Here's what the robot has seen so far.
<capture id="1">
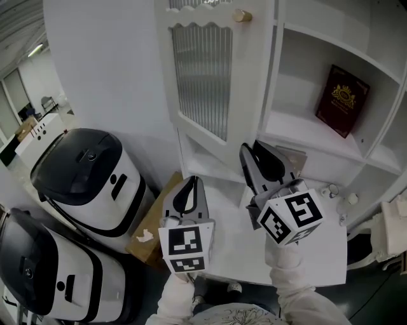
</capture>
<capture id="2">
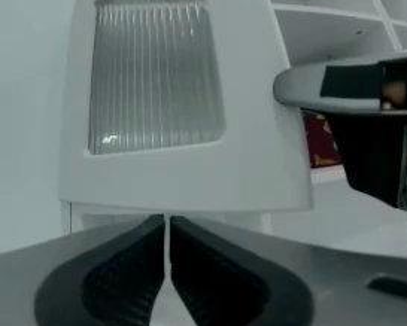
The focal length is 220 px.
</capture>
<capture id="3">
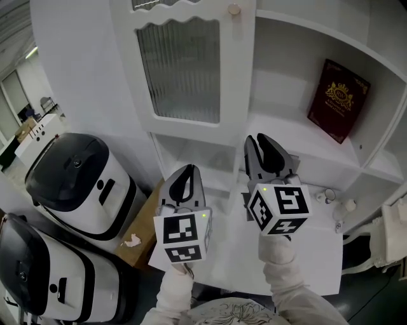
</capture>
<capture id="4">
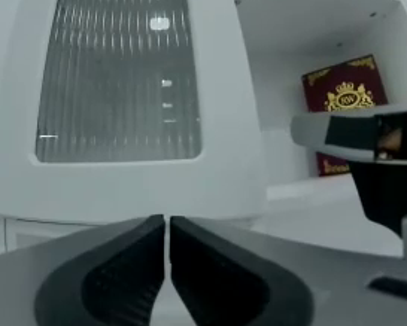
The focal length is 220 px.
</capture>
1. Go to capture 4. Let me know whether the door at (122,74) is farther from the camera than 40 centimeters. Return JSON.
{"value": false}
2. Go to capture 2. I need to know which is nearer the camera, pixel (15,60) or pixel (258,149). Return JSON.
{"value": "pixel (258,149)"}
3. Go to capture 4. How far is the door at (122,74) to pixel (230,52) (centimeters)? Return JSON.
{"value_cm": 12.6}
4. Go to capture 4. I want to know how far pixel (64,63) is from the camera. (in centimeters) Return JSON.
{"value_cm": 21.5}
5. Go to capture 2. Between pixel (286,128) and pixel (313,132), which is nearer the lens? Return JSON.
{"value": "pixel (286,128)"}
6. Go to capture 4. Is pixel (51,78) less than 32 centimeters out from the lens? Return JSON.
{"value": true}
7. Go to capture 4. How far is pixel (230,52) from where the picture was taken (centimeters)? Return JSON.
{"value_cm": 23.4}
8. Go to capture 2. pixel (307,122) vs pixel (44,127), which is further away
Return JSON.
{"value": "pixel (307,122)"}
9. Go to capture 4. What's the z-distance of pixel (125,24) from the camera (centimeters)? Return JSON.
{"value_cm": 22.7}
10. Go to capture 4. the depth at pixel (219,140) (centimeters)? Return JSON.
{"value_cm": 22.8}
